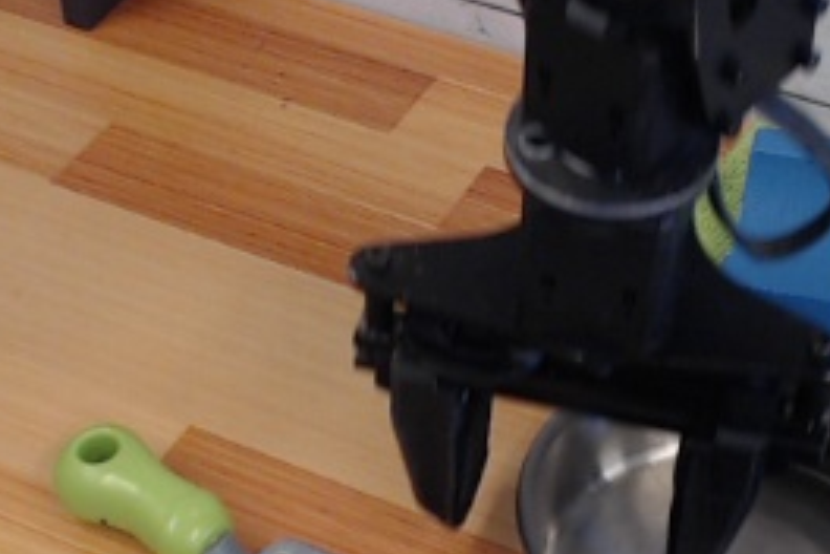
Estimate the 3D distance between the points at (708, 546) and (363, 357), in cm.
8.4
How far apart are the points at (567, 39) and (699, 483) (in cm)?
10.7
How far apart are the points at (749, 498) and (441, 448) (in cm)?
6.6
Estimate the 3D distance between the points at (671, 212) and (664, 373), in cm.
6.1
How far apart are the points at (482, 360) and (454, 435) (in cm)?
1.7
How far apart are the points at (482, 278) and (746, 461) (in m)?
0.07
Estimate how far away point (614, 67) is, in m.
0.33
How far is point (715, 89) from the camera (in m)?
0.33
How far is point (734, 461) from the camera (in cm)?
38.7
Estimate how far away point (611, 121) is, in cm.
33.6
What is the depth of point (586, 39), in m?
0.33
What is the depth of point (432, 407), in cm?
39.9
